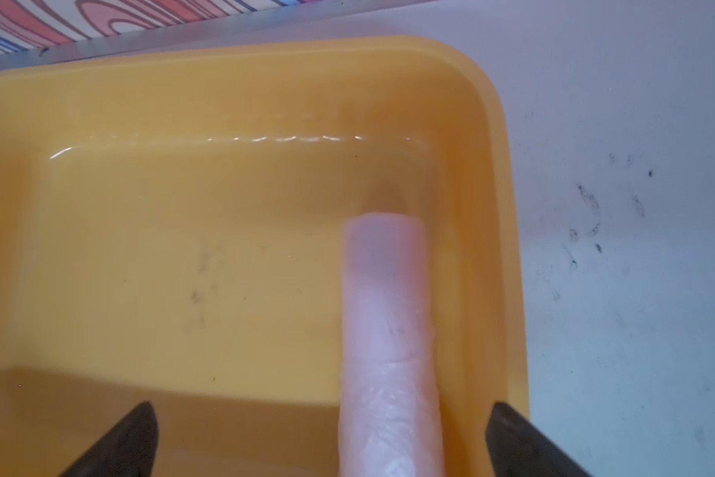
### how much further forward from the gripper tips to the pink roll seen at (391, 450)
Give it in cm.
Roughly 4.0 centimetres.

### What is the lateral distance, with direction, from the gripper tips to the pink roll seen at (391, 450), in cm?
Right: 3.2 centimetres.

